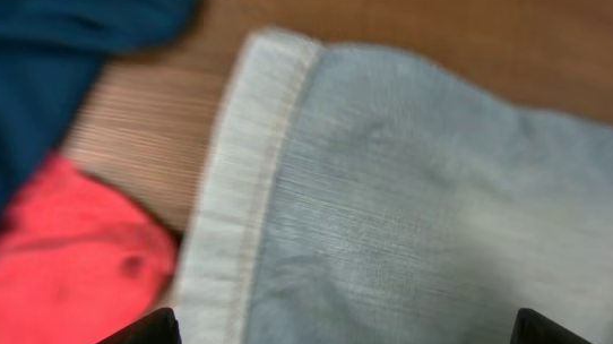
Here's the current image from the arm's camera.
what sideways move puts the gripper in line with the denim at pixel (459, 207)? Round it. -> Right 3 inches.
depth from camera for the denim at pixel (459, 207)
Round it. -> Around 9 inches.
